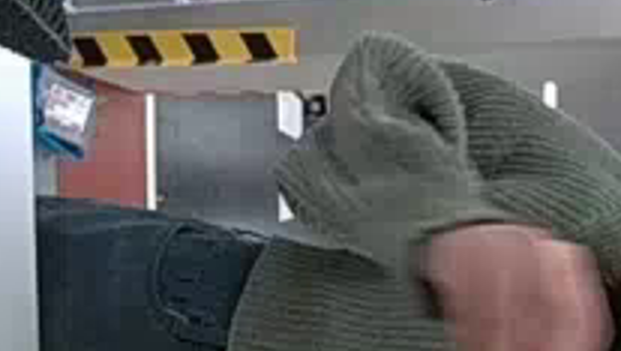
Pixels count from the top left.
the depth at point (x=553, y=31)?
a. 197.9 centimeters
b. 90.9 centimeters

a

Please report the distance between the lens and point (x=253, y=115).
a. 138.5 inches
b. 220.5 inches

b

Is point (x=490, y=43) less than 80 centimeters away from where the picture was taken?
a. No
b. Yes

a

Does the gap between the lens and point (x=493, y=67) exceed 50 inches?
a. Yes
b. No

a

